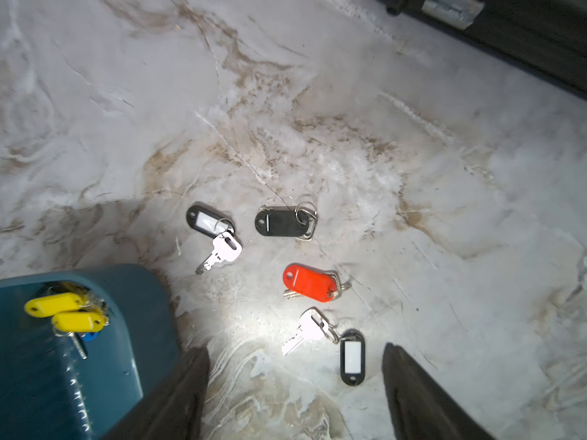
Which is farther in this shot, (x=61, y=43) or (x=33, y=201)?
(x=33, y=201)

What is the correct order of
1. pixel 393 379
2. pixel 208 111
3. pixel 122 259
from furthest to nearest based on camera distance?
pixel 122 259
pixel 208 111
pixel 393 379

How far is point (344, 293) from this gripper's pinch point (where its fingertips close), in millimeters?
132

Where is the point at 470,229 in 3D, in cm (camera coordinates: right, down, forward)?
(14.3, 0.7, 19.7)

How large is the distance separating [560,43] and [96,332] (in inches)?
17.16

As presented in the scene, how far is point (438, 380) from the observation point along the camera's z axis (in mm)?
215

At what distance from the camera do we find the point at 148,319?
20.8 cm

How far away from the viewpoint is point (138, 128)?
233 mm

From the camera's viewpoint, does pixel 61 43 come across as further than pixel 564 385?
Yes

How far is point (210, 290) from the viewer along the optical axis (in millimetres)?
241

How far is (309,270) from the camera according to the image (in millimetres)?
221

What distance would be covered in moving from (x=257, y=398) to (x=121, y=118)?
0.284 meters

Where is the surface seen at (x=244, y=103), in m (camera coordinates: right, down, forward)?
(-0.042, -0.094, 0.214)

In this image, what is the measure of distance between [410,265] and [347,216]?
65 millimetres

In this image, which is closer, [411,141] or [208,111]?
[411,141]

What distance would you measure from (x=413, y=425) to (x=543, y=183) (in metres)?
0.206

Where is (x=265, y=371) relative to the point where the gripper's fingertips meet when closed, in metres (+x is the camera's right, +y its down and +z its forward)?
(-0.029, 0.087, 0.146)

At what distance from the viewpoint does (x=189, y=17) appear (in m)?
0.213

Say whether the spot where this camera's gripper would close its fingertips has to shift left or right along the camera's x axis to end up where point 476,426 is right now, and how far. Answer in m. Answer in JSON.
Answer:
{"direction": "right", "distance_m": 0.042}

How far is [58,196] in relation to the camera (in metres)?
0.256

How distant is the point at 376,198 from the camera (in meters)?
0.206

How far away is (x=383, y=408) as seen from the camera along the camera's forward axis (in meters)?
0.227

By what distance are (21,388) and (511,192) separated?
1.544ft

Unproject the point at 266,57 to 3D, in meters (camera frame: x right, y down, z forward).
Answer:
(-0.022, -0.127, 0.207)

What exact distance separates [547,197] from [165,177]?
1.046 feet

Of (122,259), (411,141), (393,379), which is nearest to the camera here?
(393,379)

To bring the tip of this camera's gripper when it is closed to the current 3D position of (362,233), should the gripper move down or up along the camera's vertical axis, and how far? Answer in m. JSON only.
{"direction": "up", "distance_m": 0.039}
